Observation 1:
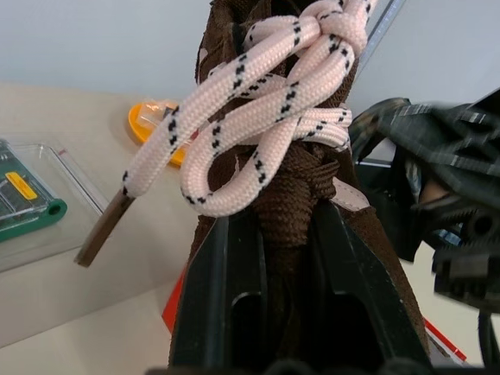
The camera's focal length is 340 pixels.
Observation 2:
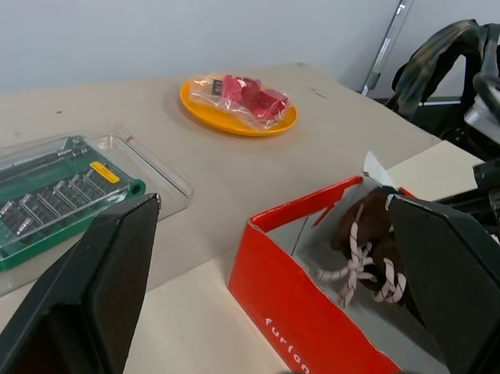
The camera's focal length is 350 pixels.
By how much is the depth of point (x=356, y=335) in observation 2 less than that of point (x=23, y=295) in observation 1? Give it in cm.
4.9 centimeters.
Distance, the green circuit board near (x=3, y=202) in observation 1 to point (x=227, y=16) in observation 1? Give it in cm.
28.3 centimeters.
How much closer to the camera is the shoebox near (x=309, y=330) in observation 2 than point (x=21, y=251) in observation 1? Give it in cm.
4.3 centimeters.
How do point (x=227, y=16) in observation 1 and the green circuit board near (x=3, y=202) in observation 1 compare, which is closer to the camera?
Point (x=227, y=16) in observation 1.
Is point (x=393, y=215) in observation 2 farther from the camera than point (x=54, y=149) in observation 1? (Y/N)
N.
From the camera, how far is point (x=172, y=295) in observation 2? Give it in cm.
29.5 centimeters.
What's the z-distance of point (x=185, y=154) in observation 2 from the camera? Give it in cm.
45.4 centimeters.
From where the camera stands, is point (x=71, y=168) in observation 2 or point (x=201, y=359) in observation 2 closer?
Point (x=201, y=359) in observation 2.
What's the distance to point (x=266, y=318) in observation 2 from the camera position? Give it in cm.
27.6 centimeters.
